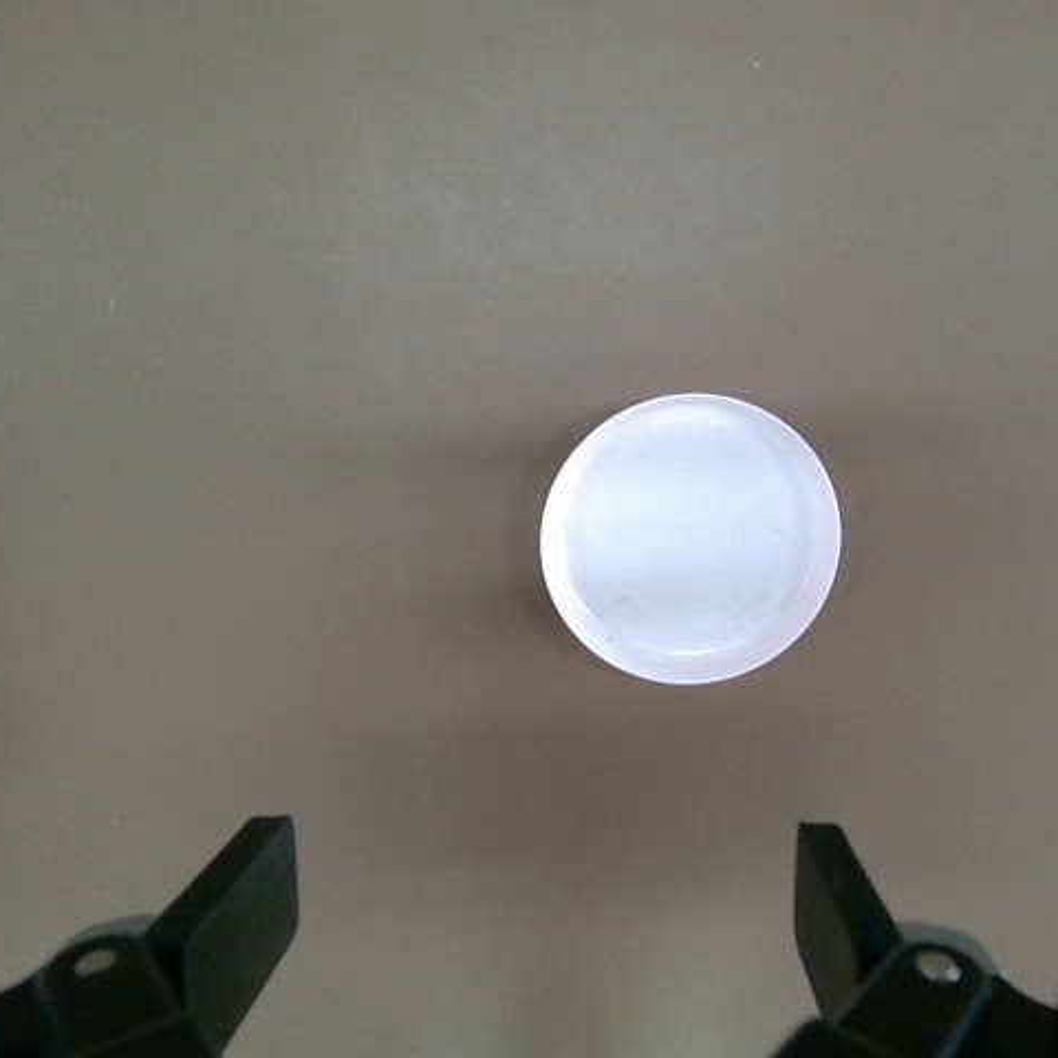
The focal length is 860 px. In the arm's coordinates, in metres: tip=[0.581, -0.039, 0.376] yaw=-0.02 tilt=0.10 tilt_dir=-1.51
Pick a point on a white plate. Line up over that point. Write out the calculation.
White plate: at (693, 536)
Going straight down, the gripper lands at: (580, 498)
Offset right in the picture ≈ 0.071 m
Offset up in the picture ≈ -0.027 m
Picture right, in the arm's axes = (cos(yaw), sin(yaw)) = (cos(-0.02), sin(-0.02)) = (1.000, -0.020)
Picture up, in the arm's axes = (-sin(yaw), cos(yaw)) = (0.020, 1.000)
Move = offset right · picture right + offset up · picture up = 0.071 · (1.000, -0.020) + (-0.027) · (0.020, 1.000) = (0.070, -0.028) m
Goal = tip + move = (0.581, -0.039) + (0.070, -0.028) = (0.651, -0.067) m
Length of the move = √(0.070² + (-0.028)²) = 0.075 m
Lined up already (within 0.02 m)? 0.075 ≥ 0.02, so no
